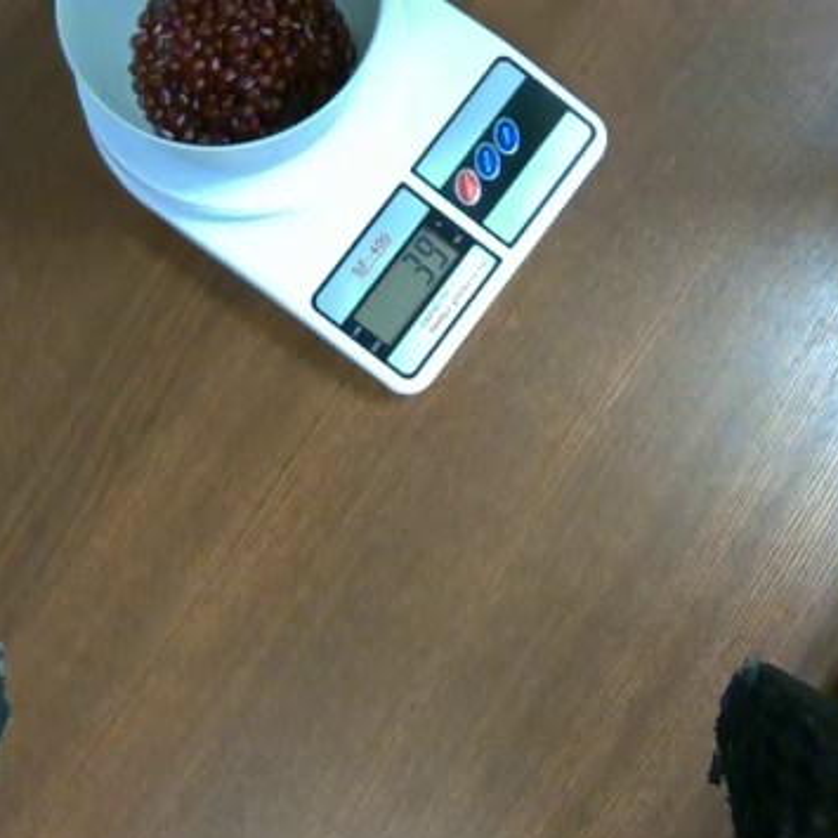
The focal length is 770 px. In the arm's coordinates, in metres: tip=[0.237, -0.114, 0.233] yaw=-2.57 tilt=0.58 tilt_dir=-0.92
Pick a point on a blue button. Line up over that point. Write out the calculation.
Blue button: pixel (506, 131)
Where the gripper would land: (399, 570)
Offset right in the image: about 0.047 m
Offset up in the image: about 0.193 m
Image right, in the arm's axes = (cos(yaw), sin(yaw)) = (cos(-2.57), sin(-2.57)) = (-0.841, -0.541)
Image up, in the arm's axes = (-sin(yaw), cos(yaw)) = (0.541, -0.841)
Move = offset right * image right + offset up * image up = 0.047 * (-0.841, -0.541) + 0.193 * (0.541, -0.841) = (0.065, -0.188) m
New position = tip + move = (0.237, -0.114) + (0.065, -0.188) = (0.302, -0.302) m
Distance to move = sqrt(0.065^2 + (-0.188)^2) = 0.199 m
Lined up before moving (within 0.02 m)? 0.199 >= 0.02, so no
